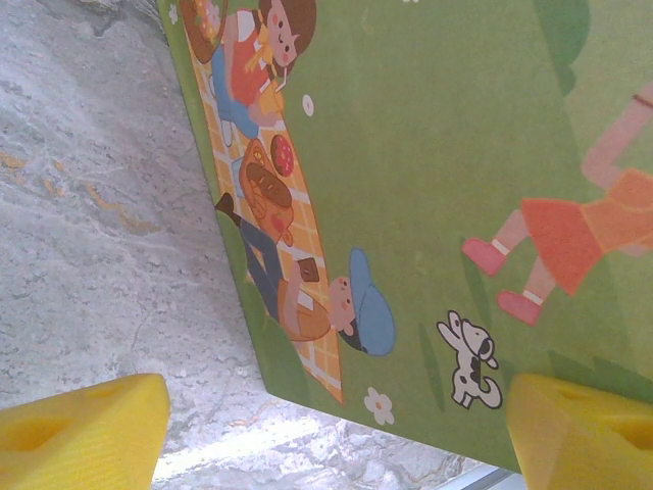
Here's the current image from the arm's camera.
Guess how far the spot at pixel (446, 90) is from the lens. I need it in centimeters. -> Approximately 8.8 centimeters.
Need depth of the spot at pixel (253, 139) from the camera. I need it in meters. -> Approximately 0.155 meters.
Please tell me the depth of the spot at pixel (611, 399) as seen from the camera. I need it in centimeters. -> Approximately 7.4 centimeters.
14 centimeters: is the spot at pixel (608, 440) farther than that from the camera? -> No.
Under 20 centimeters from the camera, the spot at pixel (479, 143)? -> Yes.
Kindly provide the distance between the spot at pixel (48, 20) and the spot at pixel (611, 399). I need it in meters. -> Approximately 0.227 meters.
